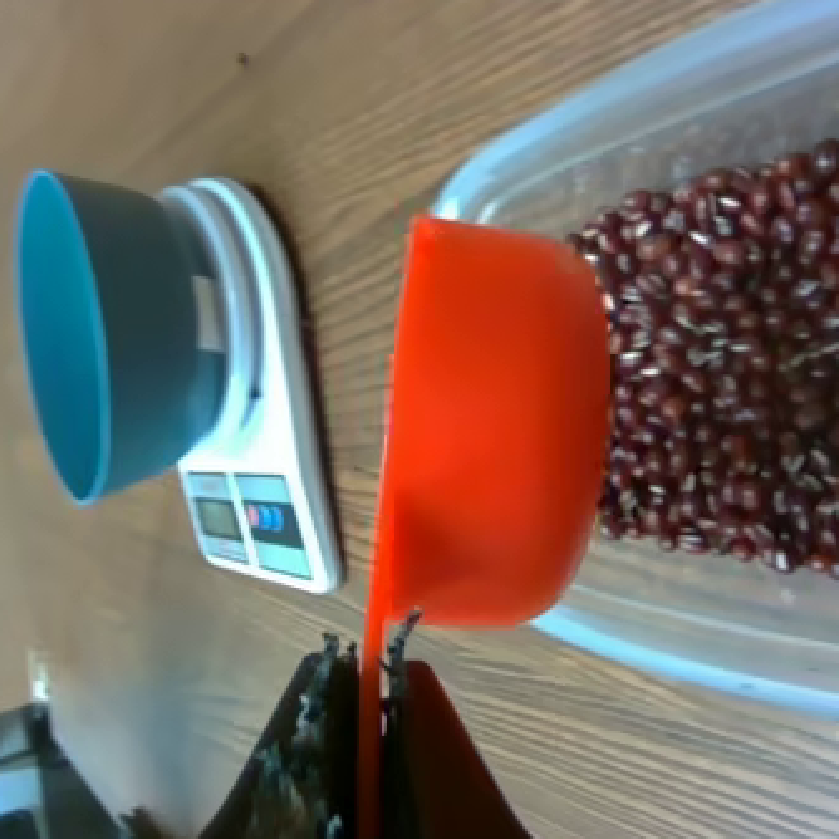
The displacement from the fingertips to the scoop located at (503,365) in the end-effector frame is 0.6 in to the right, 1.3 in up and 0.9 in forward.
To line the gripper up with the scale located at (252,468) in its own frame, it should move 2.9 in to the left and 5.5 in down.
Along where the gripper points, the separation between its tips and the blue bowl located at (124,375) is 9.8 in.
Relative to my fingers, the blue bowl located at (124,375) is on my left.
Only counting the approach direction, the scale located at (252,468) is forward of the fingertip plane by 12.0 in.
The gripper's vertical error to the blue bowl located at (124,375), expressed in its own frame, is 2.5 in down.
